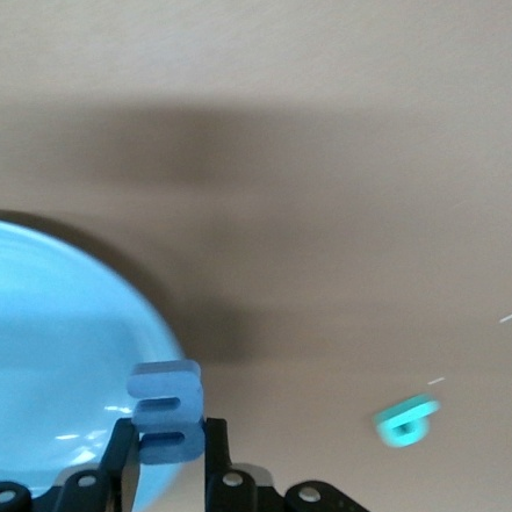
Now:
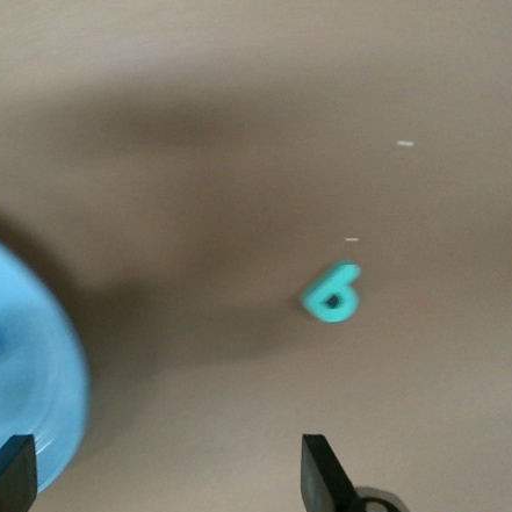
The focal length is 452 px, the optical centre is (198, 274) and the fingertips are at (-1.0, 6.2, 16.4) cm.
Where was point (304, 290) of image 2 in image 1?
[380, 414]
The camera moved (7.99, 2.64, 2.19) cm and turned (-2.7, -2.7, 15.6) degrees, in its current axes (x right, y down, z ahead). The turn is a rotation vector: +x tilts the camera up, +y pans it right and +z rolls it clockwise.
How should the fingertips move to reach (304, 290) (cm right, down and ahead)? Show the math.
Same point in image 1: (380, 414)
Lens distortion: small
Corrected for the turn = (380, 414) rotated by (2.7, 2.7, -15.6) degrees = (432, 337)
Shift in x = 432 - 304 = 128 px
Pixels from centre = 432 - 198 = 234 px
Depth = (focal length * move right - pixels from centre * move ahead) / shift = (452 * 7.99 - 234 * 2.19) / 128 = (3611.48 - 512.46) / 128 = 3099.02 / 128 = 24.2 cm
Right of the camera = (x - centre x) * depth / focal length = (304 - 198) * 24.2 / 452 = 5.7 cm
Down from the camera = (y - centre y) * depth / focal length = (290 - 274) * 24.2 / 452 = 0.9 cm
Offset = (right, down, depth) - fingertips = (5.7, 0.9, 24.2) - (-1.0, 6.2, 16.4) = (6.7, -5.3, 7.8) cm
Is that point where the fingertips would close? no
